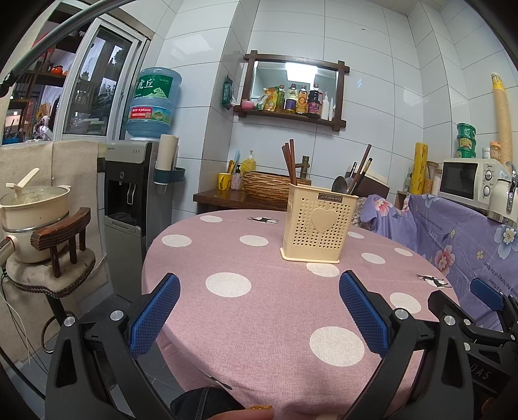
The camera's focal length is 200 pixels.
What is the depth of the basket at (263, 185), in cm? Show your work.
Real size ≈ 13.9 cm
Edge pixels: (263, 200), (266, 172)
Size in the image = √((266 - 263)² + (200 - 172)²) = 28 px
Distance = focal length · real size / size in the image = 200 · 13.9 / 28 = 99.3 cm
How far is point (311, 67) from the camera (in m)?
1.112
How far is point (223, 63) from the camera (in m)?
0.891
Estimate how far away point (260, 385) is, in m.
0.132
